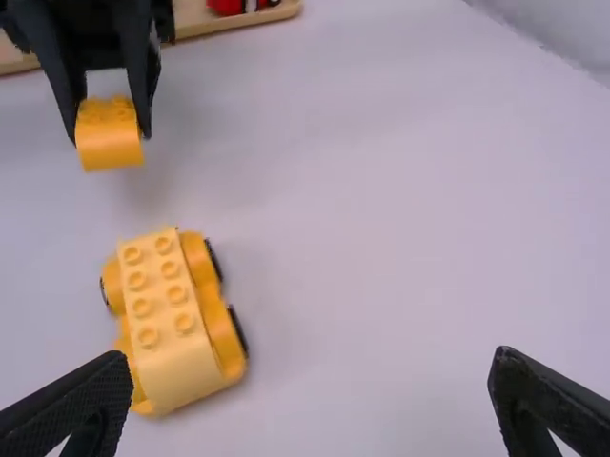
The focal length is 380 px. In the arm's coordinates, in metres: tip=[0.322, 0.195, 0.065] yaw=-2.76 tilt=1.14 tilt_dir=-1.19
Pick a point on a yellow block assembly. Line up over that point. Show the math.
Yellow block assembly: at (107, 132)
Going straight down, the gripper lands at: (310, 445)
Error right in the picture ≈ -0.110 m
Error up in the picture ≈ 0.138 m
Picture right, in the arm's axes = (cos(yaw), sin(yaw)) = (cos(-2.76), sin(-2.76)) = (-0.928, -0.372)
Picture up, in the arm's axes = (-sin(yaw), cos(yaw)) = (0.372, -0.928)
Move = error right × picture right + error up × picture up = -0.110 × (-0.928, -0.372) + 0.138 × (0.372, -0.928) = (0.153, -0.087) m
Target = tip + move = (0.322, 0.195) + (0.153, -0.087) = (0.475, 0.108) m
Length of the move = √(0.153² + (-0.087)²) = 0.176 m
Lined up before the move (within 0.02 m)? 0.176 ≥ 0.02, so no
